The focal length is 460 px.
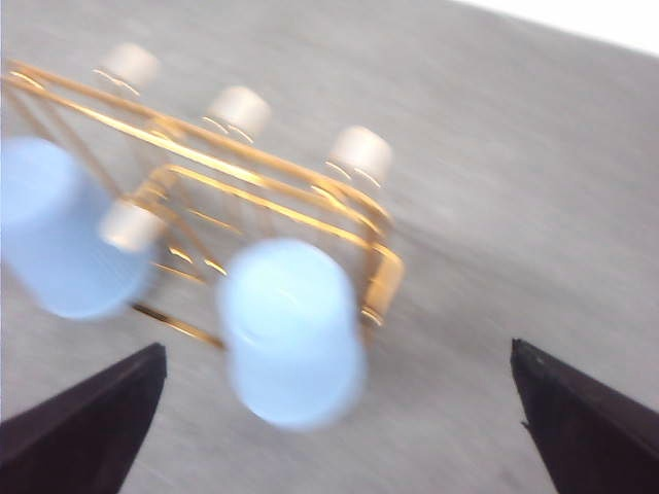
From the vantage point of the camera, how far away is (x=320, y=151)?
1.421 feet

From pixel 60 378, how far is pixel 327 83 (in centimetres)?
35.0

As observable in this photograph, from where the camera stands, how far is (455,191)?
41.0 centimetres

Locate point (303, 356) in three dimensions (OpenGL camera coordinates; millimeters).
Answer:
(-16, -51, -215)

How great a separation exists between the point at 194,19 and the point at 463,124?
0.32 m

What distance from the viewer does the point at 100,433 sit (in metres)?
0.09

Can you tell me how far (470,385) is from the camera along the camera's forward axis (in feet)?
1.10

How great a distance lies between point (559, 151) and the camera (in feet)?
1.41

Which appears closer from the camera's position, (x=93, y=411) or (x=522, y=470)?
(x=93, y=411)

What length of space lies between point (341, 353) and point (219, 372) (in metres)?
0.14

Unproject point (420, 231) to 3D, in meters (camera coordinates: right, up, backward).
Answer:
(0.070, 0.012, -0.394)

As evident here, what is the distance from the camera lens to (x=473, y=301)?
365mm

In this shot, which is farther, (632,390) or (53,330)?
(53,330)

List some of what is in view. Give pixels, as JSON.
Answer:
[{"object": "rack", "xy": [268, 180]}]

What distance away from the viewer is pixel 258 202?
1.343 feet

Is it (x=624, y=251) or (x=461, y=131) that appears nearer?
(x=624, y=251)

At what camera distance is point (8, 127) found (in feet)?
1.48

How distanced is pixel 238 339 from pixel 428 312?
0.623 feet
